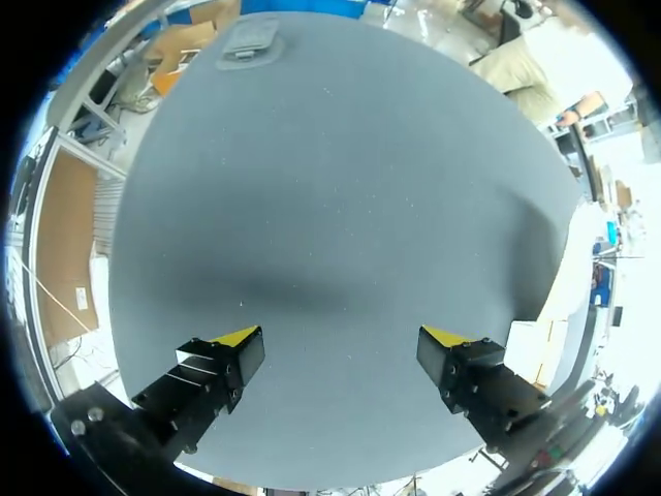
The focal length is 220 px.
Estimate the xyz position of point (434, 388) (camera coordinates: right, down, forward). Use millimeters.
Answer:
(105, 148, 194)

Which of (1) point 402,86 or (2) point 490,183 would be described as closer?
(1) point 402,86

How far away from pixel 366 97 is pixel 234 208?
175 mm

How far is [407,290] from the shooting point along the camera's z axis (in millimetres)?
188

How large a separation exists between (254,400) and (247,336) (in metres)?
0.116

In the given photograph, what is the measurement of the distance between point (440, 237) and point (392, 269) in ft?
0.202

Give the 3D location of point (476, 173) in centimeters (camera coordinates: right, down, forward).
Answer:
(16.7, -10.1, 21.5)

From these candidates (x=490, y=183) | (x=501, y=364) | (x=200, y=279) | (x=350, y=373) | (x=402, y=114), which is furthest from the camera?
(x=490, y=183)

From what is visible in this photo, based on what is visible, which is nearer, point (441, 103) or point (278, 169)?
point (278, 169)

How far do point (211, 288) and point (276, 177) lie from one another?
10.6cm

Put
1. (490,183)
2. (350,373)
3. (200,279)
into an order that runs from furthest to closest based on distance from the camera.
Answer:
(490,183)
(350,373)
(200,279)

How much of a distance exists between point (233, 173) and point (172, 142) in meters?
0.087

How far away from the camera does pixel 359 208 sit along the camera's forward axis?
7.12 inches

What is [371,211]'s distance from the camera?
0.183 m

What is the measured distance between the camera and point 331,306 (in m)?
0.173

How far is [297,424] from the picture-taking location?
0.162 m

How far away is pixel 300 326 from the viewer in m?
0.167

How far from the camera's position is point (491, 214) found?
0.712ft

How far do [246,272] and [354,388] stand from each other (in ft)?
0.462

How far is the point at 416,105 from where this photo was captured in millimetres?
201

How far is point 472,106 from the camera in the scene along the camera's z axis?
0.226 metres

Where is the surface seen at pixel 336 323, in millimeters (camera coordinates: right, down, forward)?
(-3, 56, 173)

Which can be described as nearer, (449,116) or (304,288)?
(304,288)
